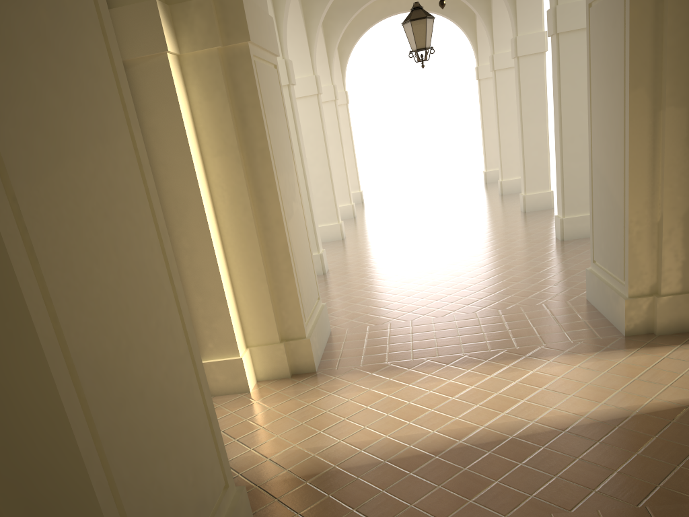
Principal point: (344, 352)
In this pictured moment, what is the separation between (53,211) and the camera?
239 centimetres

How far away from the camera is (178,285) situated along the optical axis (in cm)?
352

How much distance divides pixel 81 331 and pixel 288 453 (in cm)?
304

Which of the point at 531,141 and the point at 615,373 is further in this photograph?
the point at 531,141

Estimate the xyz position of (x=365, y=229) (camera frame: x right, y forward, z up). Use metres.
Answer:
(0.57, 16.40, 3.41)

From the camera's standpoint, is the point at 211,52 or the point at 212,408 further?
the point at 211,52

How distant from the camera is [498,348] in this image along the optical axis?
6.79 m

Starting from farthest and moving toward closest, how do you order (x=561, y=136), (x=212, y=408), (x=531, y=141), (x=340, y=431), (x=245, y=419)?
(x=531, y=141), (x=561, y=136), (x=245, y=419), (x=340, y=431), (x=212, y=408)

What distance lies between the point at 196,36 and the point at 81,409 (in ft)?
15.5

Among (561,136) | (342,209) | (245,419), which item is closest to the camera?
(245,419)

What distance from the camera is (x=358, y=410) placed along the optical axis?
588 centimetres

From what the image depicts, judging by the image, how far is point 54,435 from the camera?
2.36m

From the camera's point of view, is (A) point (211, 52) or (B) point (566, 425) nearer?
(B) point (566, 425)

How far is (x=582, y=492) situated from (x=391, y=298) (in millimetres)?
5755

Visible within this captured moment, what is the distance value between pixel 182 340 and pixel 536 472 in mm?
2739

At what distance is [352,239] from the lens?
1522cm

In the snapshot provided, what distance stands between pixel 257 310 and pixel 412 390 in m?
2.02

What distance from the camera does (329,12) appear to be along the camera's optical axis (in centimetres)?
1708

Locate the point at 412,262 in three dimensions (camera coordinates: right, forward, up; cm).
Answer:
(133, 1163, 177)

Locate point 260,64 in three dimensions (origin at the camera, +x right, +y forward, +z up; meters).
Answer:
(-0.90, 6.25, 3.05)

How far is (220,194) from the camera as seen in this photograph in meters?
6.33

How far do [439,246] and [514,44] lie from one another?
5.20 metres

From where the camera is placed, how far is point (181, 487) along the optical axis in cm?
323
